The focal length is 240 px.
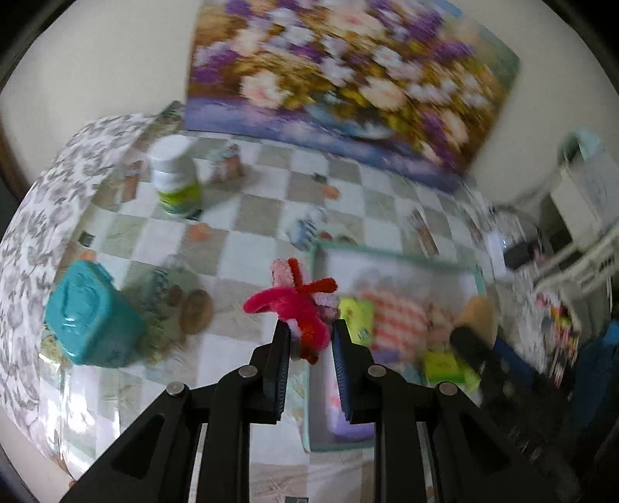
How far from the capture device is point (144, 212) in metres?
0.275

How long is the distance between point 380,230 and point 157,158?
0.318m

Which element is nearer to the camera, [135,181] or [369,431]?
[369,431]

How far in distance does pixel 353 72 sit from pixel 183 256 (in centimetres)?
38.8

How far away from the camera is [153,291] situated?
0.235 m

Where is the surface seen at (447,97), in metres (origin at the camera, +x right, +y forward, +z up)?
(0.258, 0.299, 0.311)

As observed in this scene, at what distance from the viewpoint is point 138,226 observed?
0.868 ft

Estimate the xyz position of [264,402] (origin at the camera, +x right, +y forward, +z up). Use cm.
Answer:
(-1.4, 6.7, -4.4)

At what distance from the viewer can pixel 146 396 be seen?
181mm

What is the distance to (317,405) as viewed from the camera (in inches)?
8.65

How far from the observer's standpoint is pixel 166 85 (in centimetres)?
34.8

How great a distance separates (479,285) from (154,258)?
48.9 centimetres

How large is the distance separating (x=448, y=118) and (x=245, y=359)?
51.8 centimetres

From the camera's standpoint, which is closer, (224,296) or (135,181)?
(224,296)

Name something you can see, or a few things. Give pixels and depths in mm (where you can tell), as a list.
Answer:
- teal-rimmed box (394, 257): 306 mm
- teal container (89, 315)
- striped cloth (394, 313): 243 mm
- green label (180, 197): 249 mm

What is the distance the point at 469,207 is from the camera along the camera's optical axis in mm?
461

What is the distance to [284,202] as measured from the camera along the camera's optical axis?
333 mm

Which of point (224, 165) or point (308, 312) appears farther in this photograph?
point (224, 165)
